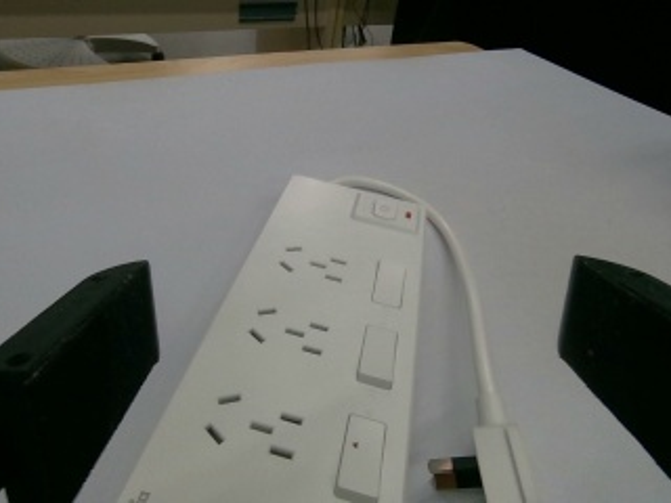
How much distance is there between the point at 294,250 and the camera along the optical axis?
0.748ft

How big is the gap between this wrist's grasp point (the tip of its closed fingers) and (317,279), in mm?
103

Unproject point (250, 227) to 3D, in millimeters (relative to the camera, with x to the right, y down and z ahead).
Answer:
(-52, -15, 275)

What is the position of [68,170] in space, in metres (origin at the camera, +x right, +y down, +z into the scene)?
(-0.175, -0.053, 0.288)

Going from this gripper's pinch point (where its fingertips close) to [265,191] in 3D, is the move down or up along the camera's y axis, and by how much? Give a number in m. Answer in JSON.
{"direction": "up", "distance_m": 0.048}

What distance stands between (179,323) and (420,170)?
0.23 meters

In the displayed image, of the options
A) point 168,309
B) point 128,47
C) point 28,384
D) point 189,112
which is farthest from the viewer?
point 128,47

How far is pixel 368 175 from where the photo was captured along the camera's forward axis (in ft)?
1.12

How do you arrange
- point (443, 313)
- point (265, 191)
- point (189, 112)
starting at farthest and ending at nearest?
point (189, 112) → point (265, 191) → point (443, 313)

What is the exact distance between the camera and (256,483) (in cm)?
14.3

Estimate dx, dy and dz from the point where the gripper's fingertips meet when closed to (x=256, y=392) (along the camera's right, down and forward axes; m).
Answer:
(-0.032, 0.045, 0.053)

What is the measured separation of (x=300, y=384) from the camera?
0.17 meters

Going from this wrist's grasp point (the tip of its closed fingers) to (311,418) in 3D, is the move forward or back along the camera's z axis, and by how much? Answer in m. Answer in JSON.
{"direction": "forward", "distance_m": 0.049}

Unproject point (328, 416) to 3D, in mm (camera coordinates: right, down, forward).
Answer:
(-3, 59, 164)

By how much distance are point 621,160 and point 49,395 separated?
493 mm

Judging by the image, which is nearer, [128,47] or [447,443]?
[447,443]

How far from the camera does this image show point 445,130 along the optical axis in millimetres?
424

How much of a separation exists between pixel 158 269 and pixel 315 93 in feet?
0.89

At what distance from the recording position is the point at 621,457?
200mm

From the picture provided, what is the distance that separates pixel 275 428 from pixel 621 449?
15.4 centimetres

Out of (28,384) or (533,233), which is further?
(533,233)

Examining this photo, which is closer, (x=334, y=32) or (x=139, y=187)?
(x=139, y=187)

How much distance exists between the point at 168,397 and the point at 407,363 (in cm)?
10.0

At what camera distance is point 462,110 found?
468mm

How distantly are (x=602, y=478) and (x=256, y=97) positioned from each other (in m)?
0.37

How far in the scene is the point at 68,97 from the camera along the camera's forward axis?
361mm

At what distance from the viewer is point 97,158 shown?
11.96 inches
